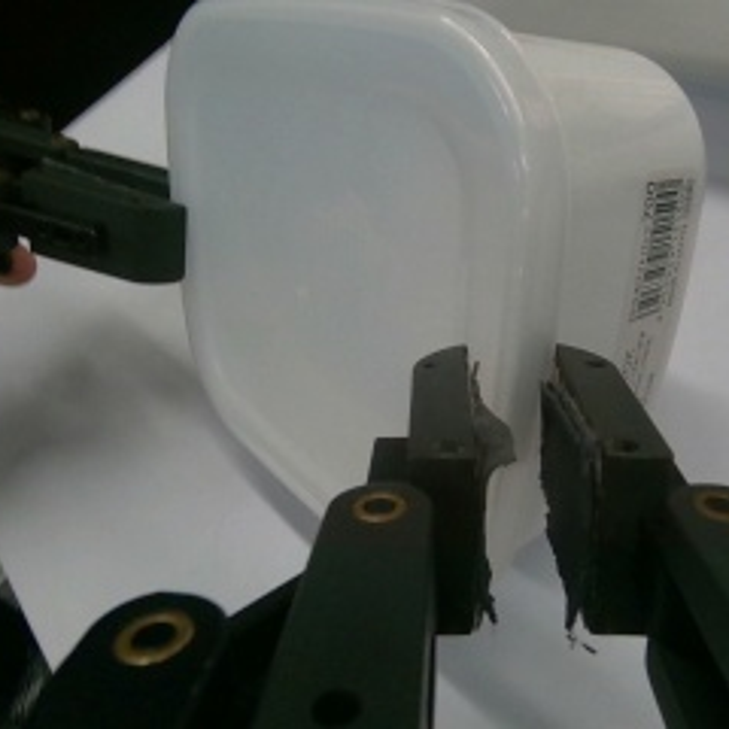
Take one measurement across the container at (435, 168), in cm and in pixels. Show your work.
True span ≈ 13.8 cm
Opposite edges: (178, 199), (669, 338)
Span in the image = √((669 − 178)² + (338 − 199)²) = 510 px
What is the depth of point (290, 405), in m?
0.184
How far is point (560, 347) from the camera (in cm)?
10.6
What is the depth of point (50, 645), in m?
0.219
